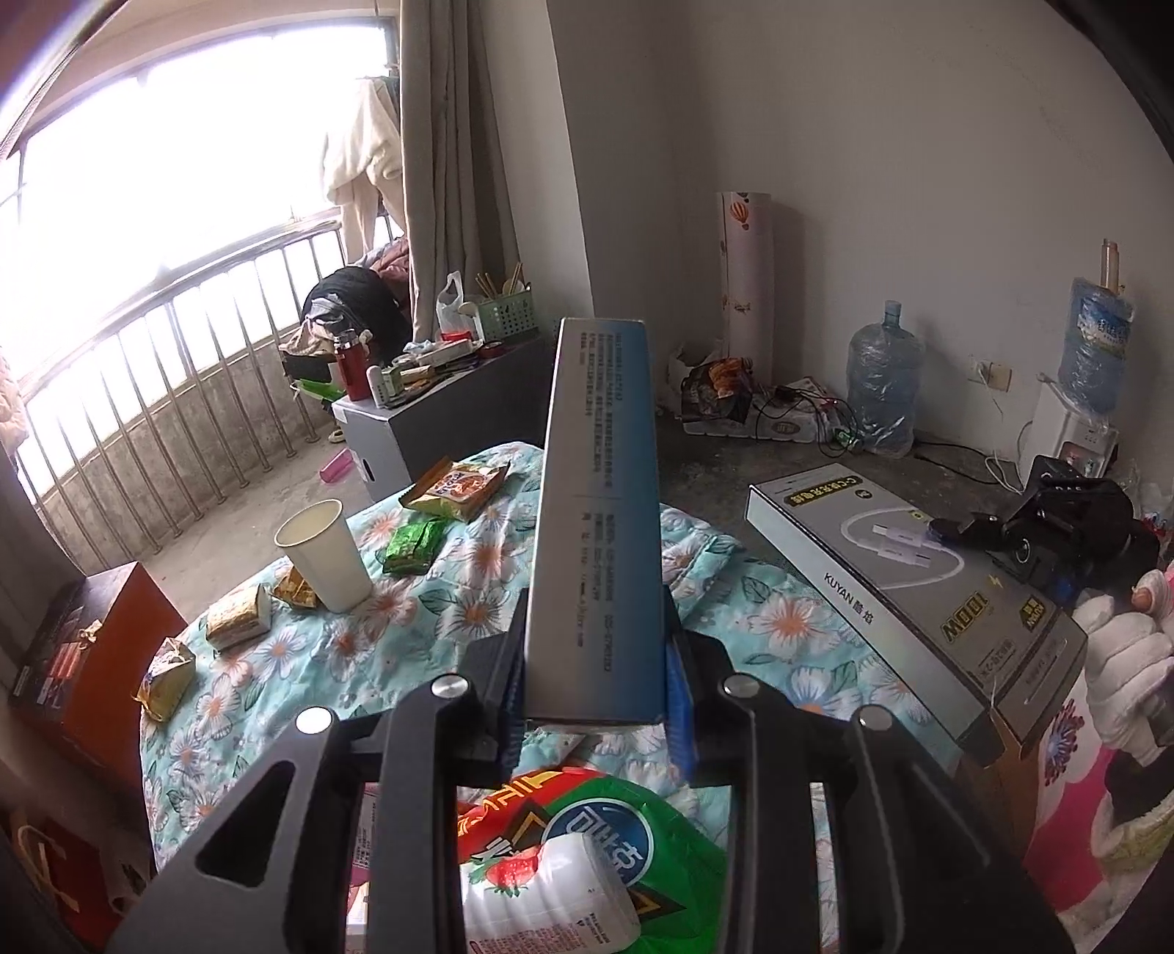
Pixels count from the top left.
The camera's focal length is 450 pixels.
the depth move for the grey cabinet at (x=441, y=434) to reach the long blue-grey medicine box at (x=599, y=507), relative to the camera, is closer
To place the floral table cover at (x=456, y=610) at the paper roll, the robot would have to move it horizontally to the right in the image.
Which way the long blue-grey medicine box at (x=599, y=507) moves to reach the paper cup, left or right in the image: left.
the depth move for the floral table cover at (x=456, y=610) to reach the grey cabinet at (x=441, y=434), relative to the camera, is farther
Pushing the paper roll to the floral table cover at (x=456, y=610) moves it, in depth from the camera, closer
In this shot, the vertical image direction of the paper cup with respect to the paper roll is down.
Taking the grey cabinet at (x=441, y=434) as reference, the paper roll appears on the right side in the photo.
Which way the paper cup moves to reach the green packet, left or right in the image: right.
